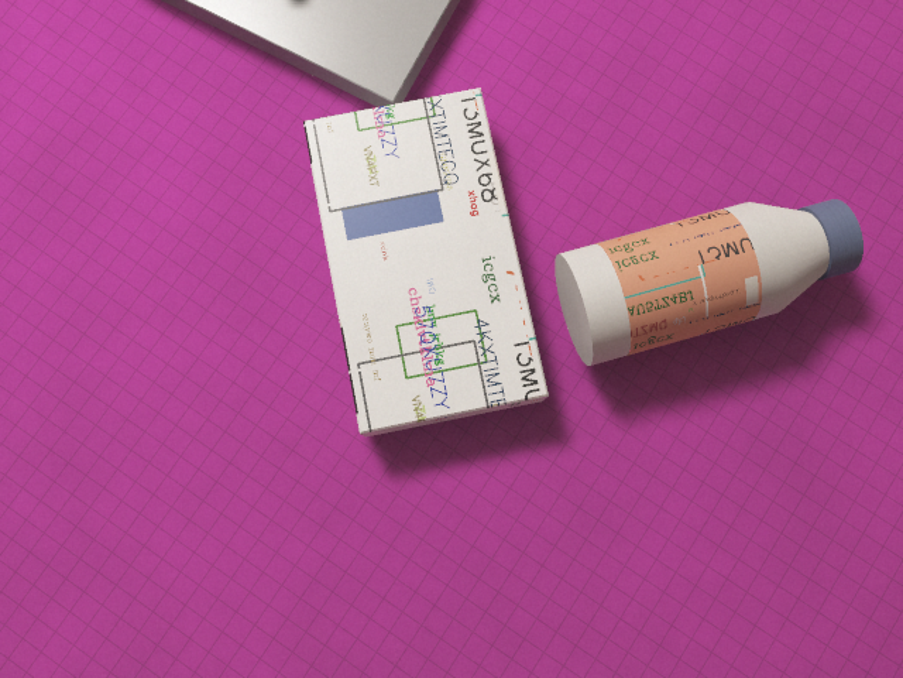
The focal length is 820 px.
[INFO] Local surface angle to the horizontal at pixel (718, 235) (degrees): 25 deg
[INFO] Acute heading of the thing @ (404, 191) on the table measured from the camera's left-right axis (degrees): 79 deg
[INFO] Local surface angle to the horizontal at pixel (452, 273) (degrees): 0 deg
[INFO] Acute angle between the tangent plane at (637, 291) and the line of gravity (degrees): 82 deg
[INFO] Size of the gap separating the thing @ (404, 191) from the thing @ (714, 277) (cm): 1.5 cm
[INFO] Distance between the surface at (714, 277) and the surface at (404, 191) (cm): 12.5 cm
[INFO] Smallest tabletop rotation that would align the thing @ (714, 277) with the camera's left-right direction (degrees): 16 deg
